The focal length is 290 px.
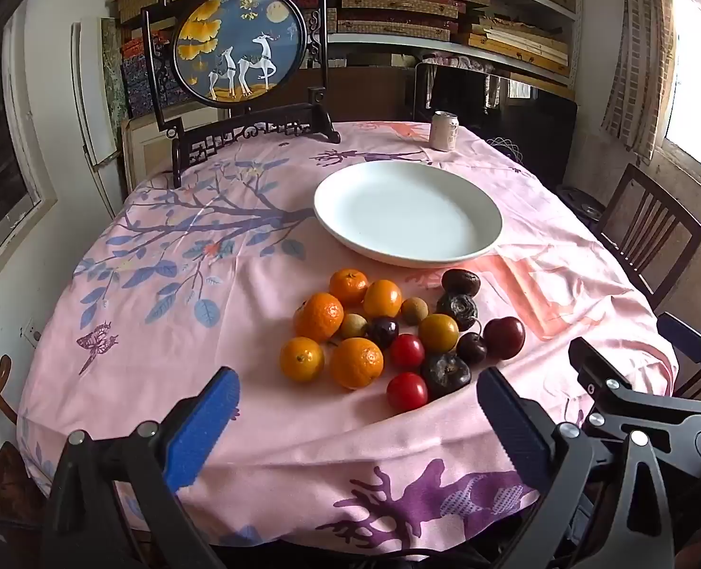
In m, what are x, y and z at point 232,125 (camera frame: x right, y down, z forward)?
(-0.264, -0.352, 0.539)

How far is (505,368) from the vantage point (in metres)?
0.209

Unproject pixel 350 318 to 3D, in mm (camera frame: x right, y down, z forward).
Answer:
(0, 29, 248)

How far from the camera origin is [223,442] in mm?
182

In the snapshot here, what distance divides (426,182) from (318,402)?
1.238 feet

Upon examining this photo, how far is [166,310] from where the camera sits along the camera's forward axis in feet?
0.895

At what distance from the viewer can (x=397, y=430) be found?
0.169 m

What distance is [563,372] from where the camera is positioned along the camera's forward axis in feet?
0.699

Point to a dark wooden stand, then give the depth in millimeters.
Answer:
(241, 46), 426 millimeters

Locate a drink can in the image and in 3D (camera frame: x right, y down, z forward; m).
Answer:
(445, 131), at (0.213, -0.347, 0.572)

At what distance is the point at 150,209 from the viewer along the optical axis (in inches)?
17.29

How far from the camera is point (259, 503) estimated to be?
0.474ft

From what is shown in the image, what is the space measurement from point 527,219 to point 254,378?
1.448ft

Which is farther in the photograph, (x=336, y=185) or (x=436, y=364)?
(x=336, y=185)

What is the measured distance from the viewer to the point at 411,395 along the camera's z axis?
0.192 m

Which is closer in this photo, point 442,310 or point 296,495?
point 296,495

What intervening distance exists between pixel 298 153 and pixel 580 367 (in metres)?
0.600

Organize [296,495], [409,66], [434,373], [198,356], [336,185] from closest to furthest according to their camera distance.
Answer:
[296,495], [434,373], [198,356], [336,185], [409,66]

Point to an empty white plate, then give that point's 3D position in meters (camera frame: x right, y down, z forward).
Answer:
(407, 214), at (0.078, -0.096, 0.390)

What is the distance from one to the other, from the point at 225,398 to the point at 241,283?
223mm
